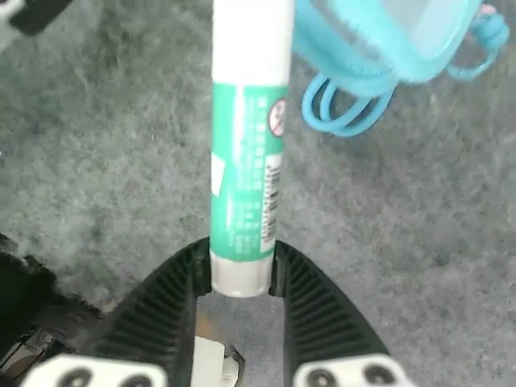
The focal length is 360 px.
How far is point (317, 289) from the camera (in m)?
0.104
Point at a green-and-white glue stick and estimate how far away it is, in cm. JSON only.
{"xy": [251, 28], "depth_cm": 8.6}
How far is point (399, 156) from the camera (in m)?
0.222
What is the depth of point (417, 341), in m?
0.269
